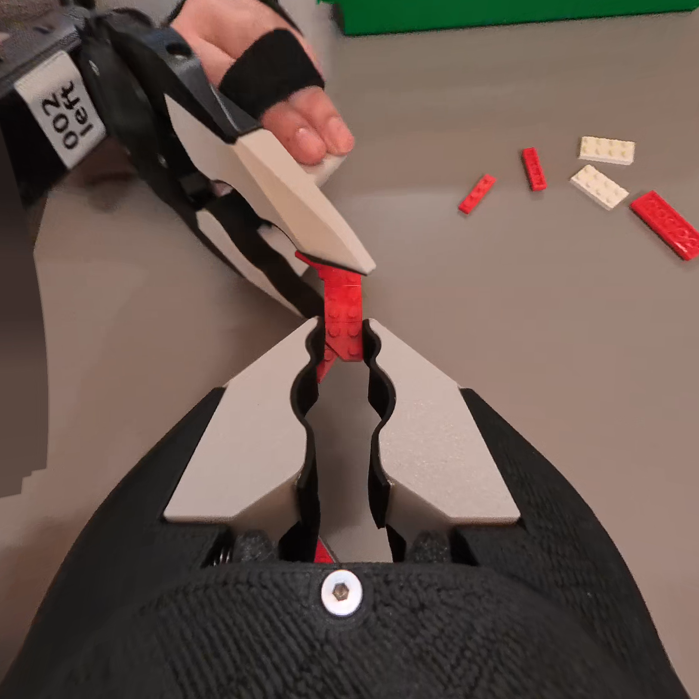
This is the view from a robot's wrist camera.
- the small red plate assembly at pixel x=343, y=302 z distance from camera (inches): 5.8
- larger camera distance the surface at x=458, y=409 or the surface at x=537, y=88: surface at x=537, y=88
- the surface at x=538, y=2 z distance from camera (inches): 10.3
- the surface at x=437, y=39 depth (from camera) (inches): 11.0
- range to the surface at x=685, y=238 (inches): 8.5
